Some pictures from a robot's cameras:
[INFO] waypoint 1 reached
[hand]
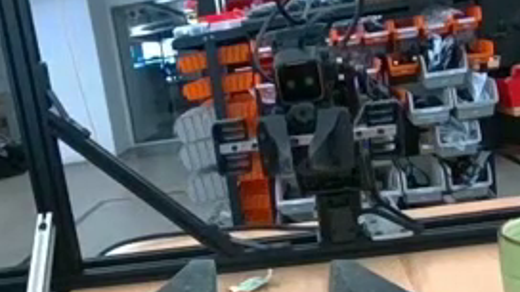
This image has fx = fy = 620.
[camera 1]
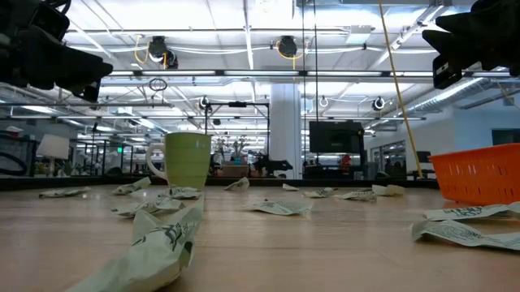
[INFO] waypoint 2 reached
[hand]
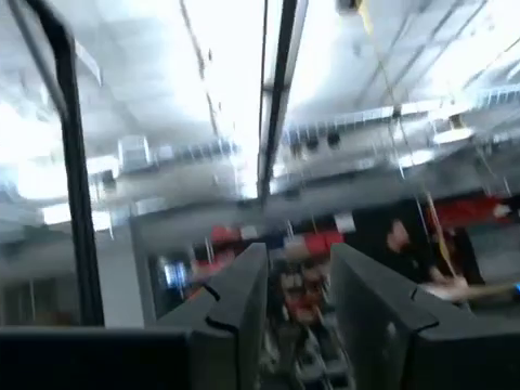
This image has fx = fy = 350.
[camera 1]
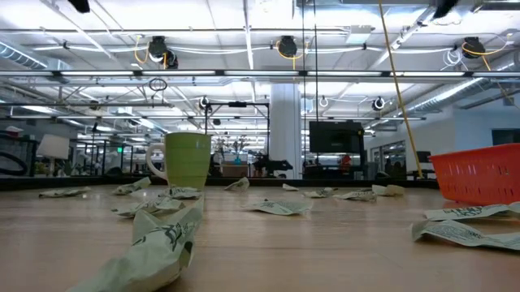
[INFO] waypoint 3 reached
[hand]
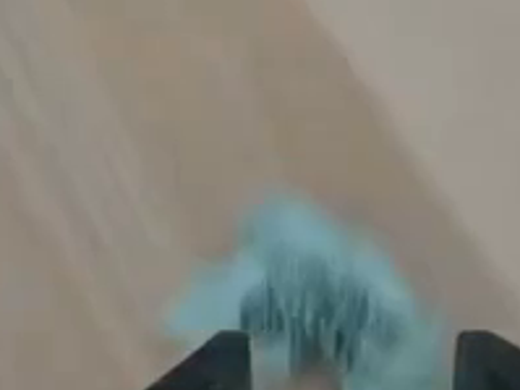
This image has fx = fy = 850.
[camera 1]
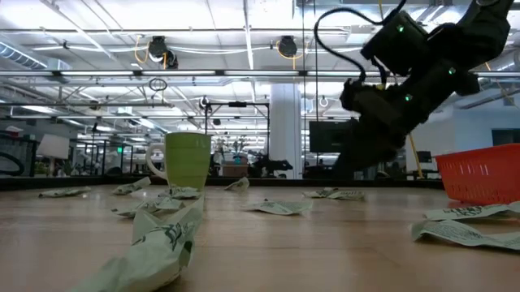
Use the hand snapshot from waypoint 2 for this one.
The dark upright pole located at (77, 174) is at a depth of 77.7 cm.
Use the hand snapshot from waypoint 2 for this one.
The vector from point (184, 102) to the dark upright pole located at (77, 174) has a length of 213.9 cm.
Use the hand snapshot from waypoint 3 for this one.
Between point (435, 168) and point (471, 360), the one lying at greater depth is point (435, 168).
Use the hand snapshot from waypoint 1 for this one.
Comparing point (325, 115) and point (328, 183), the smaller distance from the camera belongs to point (325, 115).
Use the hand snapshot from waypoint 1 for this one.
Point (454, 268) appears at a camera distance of 69.7 cm.
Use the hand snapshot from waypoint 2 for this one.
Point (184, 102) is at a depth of 279.3 cm.
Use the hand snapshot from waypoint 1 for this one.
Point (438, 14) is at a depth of 236.9 cm.
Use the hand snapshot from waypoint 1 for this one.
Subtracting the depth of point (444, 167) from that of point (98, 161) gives -165.0 cm.
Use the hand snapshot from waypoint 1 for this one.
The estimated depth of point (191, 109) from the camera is 287.3 cm.
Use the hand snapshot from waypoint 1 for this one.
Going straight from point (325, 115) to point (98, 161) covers 31.8 cm.
